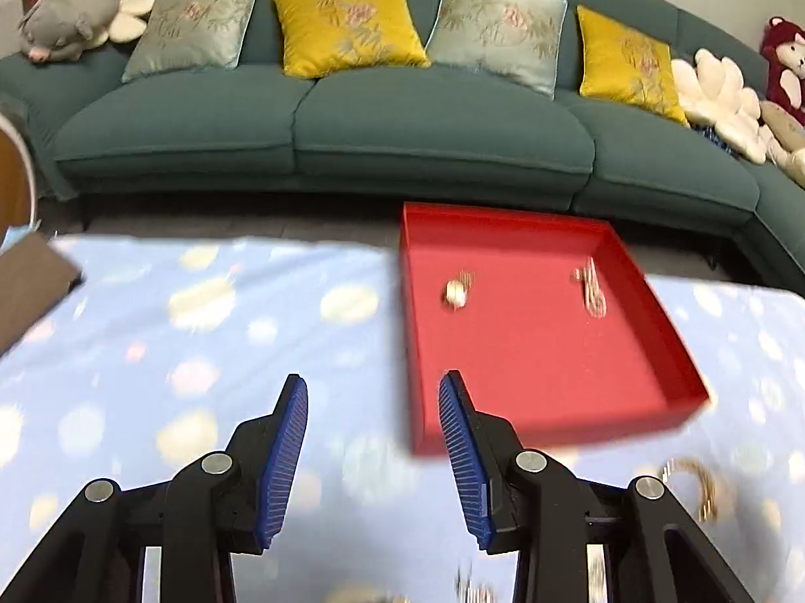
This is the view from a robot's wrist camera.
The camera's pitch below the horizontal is 45°.
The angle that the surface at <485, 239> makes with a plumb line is 7°.
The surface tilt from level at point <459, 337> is 0°.
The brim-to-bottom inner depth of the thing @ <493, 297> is 4.7 centimetres.
